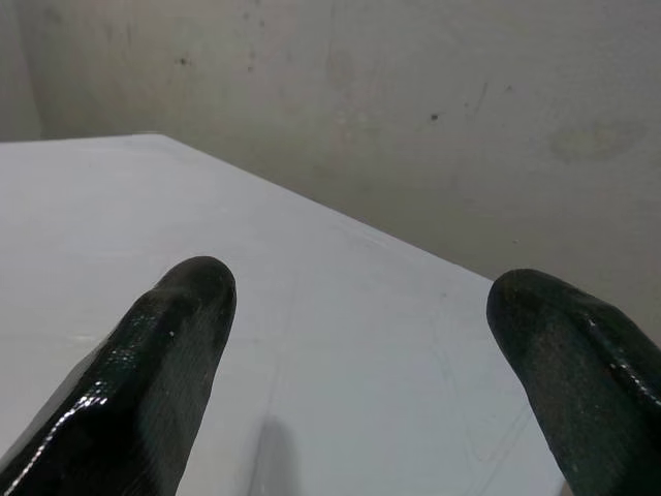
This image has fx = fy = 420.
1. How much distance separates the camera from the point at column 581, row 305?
roughly 2.9 in
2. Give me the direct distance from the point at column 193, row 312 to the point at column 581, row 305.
roughly 2.7 in
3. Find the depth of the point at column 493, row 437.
roughly 9.5 in
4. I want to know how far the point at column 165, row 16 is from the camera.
roughly 32.7 in
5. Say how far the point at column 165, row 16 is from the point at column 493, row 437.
roughly 36.5 in
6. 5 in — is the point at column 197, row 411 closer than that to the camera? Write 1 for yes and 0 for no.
1
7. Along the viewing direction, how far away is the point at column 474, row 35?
roughly 18.5 in
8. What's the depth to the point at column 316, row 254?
roughly 16.4 in
